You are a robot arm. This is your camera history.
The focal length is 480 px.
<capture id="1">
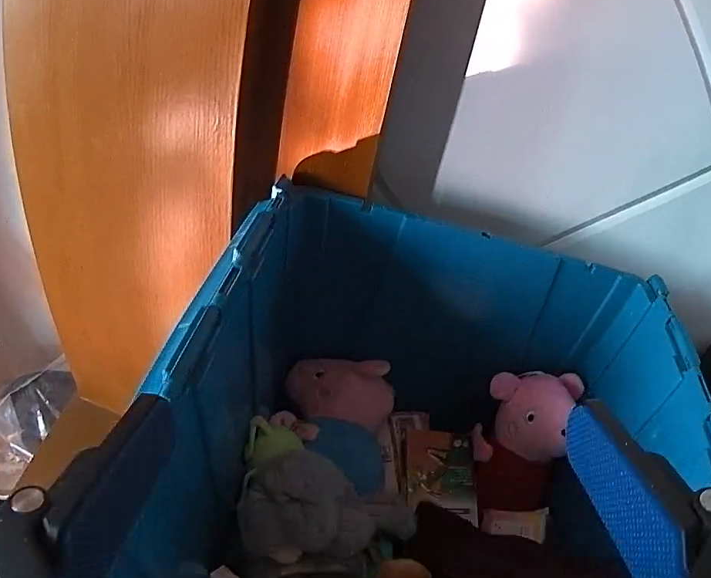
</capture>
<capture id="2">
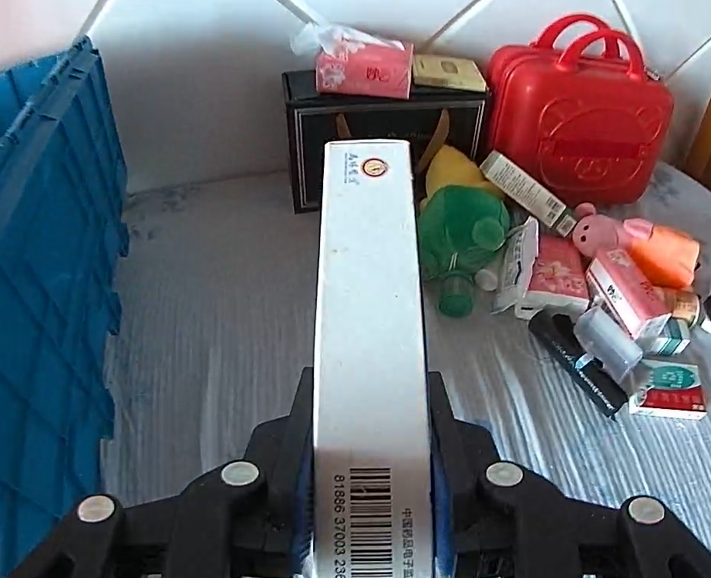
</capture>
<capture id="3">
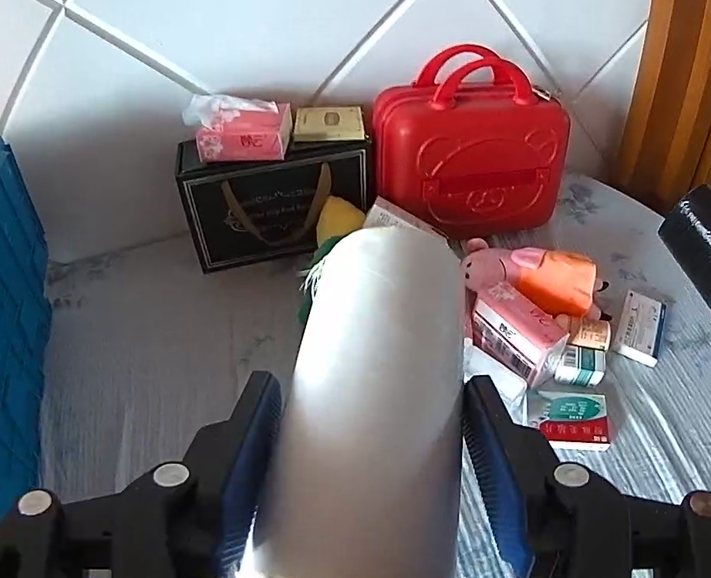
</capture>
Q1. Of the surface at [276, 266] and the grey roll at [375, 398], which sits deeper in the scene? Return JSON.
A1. {"result": "surface at [276, 266]"}

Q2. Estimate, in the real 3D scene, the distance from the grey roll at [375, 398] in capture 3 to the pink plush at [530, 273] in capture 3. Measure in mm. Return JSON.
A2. {"result_mm": 534}

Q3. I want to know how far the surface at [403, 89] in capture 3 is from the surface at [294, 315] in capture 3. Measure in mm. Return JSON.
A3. {"result_mm": 360}

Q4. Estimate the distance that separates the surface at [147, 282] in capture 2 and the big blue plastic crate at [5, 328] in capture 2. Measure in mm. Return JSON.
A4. {"result_mm": 376}

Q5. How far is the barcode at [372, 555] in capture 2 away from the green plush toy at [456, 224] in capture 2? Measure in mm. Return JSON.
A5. {"result_mm": 505}

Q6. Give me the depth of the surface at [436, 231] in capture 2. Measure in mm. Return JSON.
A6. {"result_mm": 573}

